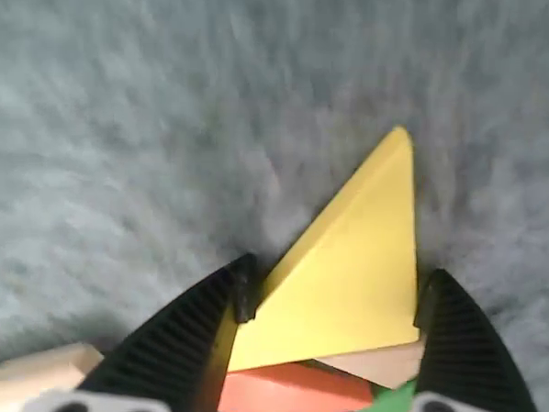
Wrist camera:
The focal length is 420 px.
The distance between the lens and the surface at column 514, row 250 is 111 mm.
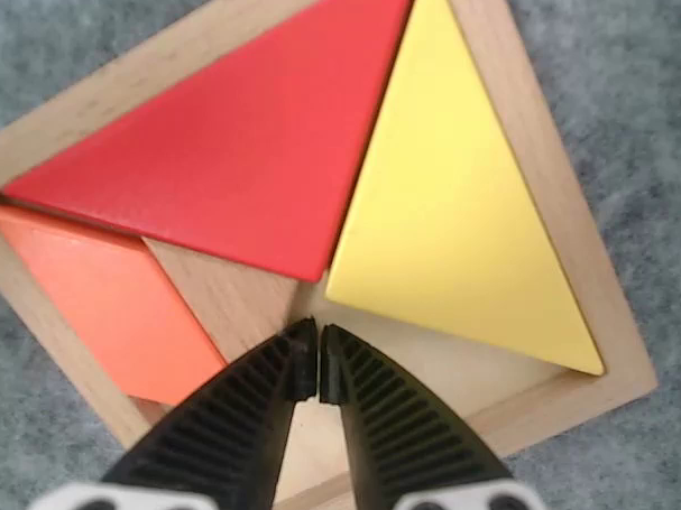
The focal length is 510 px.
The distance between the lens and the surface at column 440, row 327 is 122 mm.
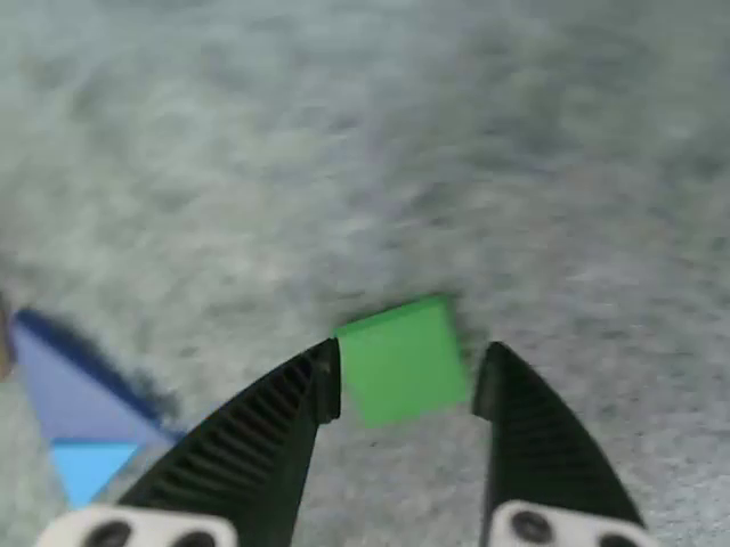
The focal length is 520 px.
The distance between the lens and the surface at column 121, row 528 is 71 mm.
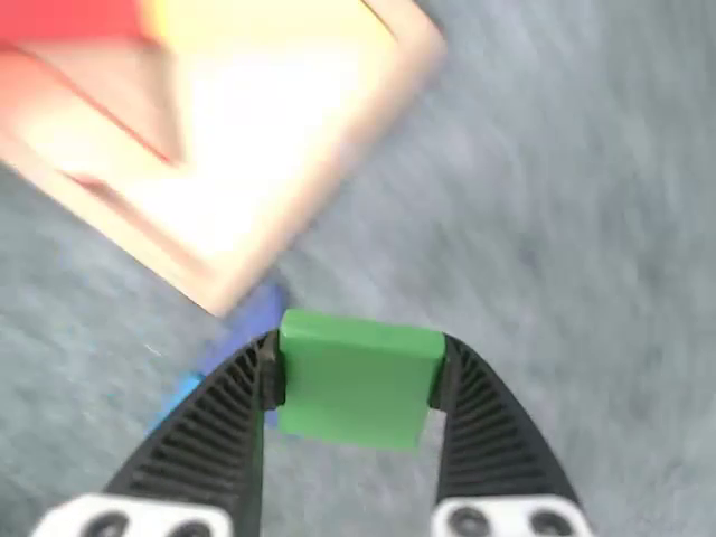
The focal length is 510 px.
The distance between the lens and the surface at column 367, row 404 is 122 mm.
